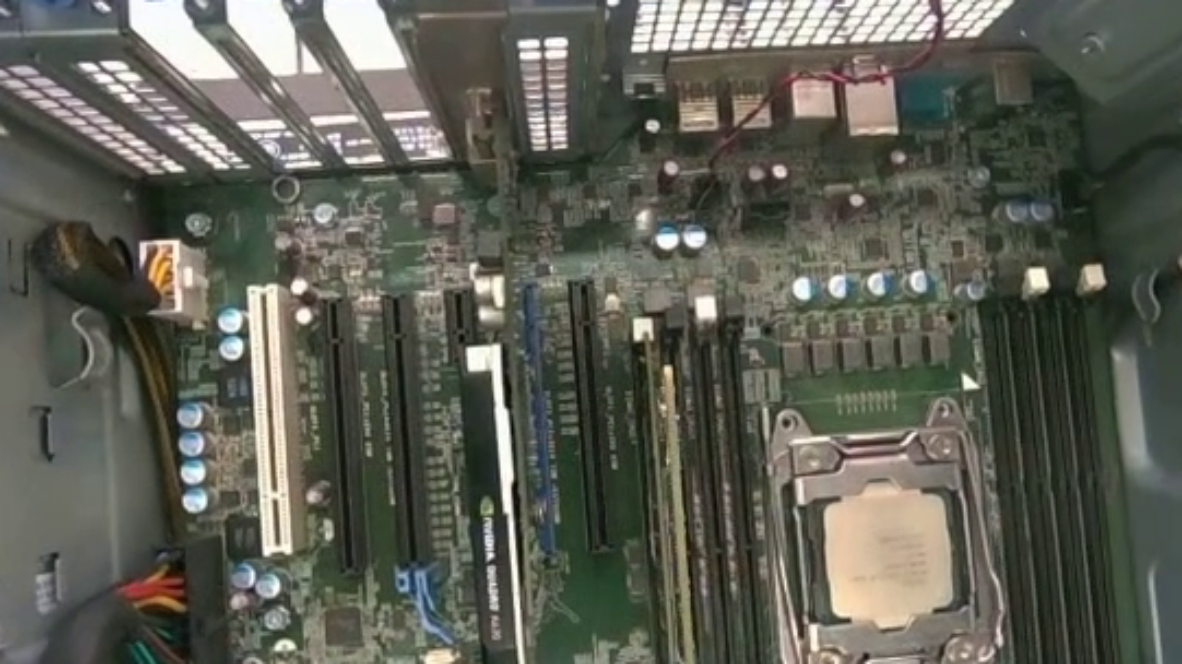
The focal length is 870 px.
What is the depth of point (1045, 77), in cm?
30.6
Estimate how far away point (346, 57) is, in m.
0.209
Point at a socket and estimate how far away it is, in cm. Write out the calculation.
Position in the image: (890, 549)
Endpoints: (775, 564), (988, 537)
Span in pixels = √((988 - 775)² + (564 - 537)²) = 215 px
True span ≈ 7.5 cm
Depth = focal length · true span / span in pixels = 870 · 7.5 / 215 = 30.3 cm
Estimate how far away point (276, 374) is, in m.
0.272
